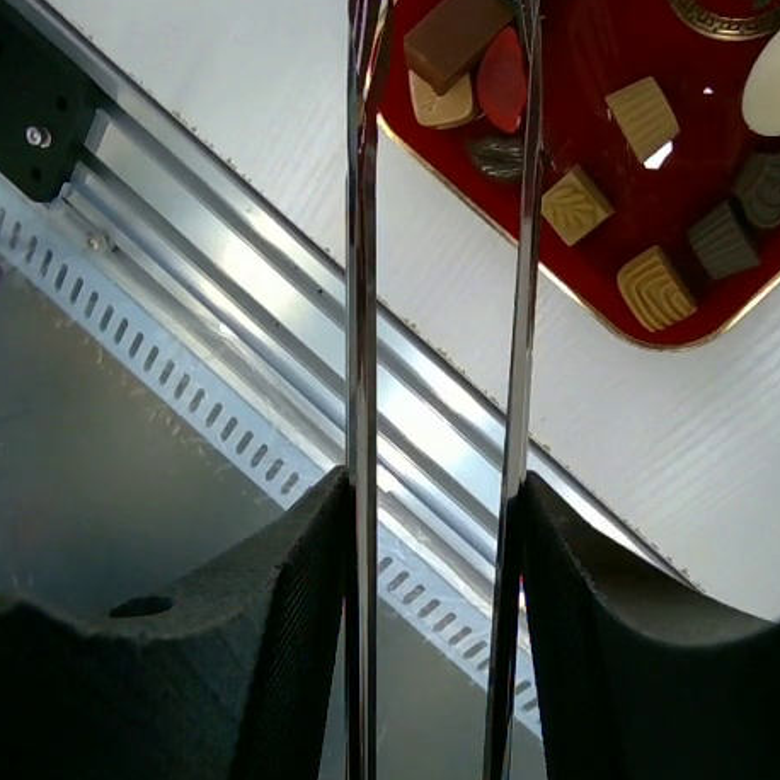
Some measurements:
What's the camera's distance to the chocolate at 653,288 in centimeters?
Around 23.2 cm.
Looking at the chocolate at 653,288, how wide is it in centimeters?
Around 1.9 cm.
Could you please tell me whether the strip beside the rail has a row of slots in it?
Yes, the strip has a row of short slots along it.
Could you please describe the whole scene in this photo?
A gripper with two long, shiny metal fingers on dark mounts reaches over a pale, wood-grained surface. At the upper right is a red tray with a gold-coloured rim, holding small pieces in brown, tan, red and dark shades that look like chocolates. A silver metal rail runs diagonally across the view, beside a strip with a row of slots and a grey surface.
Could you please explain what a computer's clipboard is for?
It temporarily holds text, images or files that you have copied or cut so you can paste them elsewhere.
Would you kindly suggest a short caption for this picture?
Gripper near a red tray of small pieces
From end to end, how long is the chocolate at 653,288 in centimeters?
Around 2.7 cm.
Which one is more in the foreground, the aluminium rail at 242,319 or the brown block at 453,34?
The brown block.
